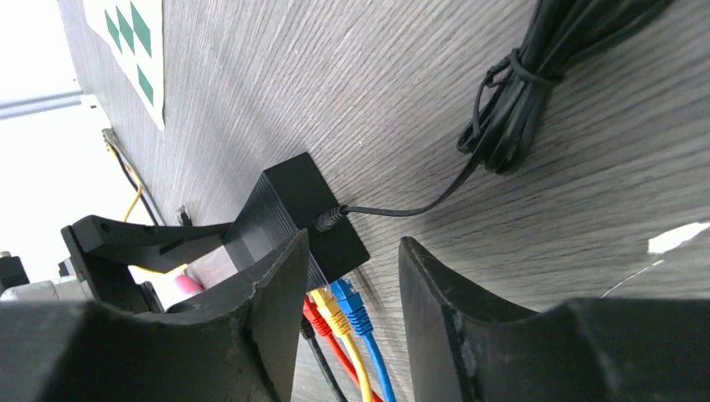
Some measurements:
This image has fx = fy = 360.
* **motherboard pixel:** Not in this picture.
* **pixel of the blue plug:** 352,306
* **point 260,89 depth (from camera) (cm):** 21
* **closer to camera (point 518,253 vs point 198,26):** point 518,253
